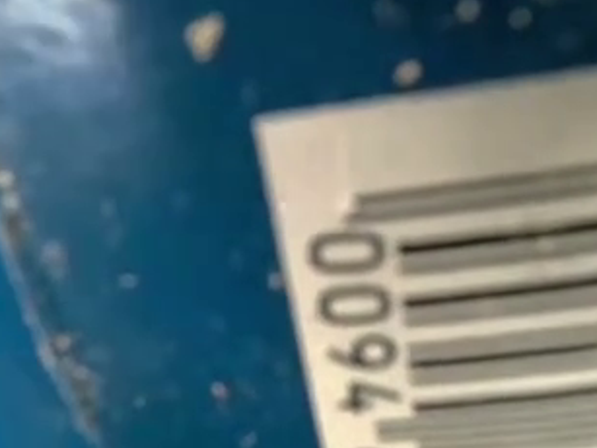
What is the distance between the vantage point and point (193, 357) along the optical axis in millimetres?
44

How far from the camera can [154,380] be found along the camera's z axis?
0.146ft

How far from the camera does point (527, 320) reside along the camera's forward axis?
4.1 centimetres

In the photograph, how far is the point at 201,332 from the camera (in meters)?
0.043

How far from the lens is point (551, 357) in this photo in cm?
4.2

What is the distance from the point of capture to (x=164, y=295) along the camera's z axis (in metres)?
0.043
